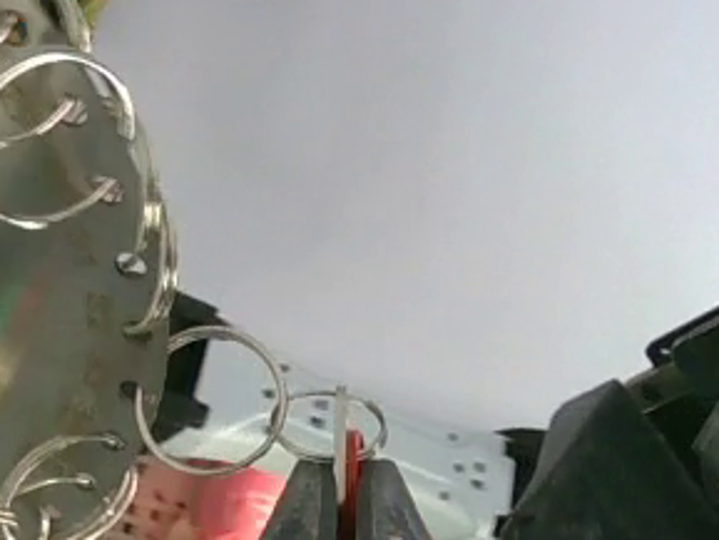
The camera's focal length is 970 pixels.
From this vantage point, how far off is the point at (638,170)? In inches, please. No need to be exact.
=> 29
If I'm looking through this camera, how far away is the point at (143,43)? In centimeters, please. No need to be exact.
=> 72
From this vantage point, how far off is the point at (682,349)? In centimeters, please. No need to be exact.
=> 26
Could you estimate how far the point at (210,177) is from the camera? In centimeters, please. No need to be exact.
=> 77
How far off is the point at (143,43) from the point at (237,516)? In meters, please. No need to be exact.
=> 0.41
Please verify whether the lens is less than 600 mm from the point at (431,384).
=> No
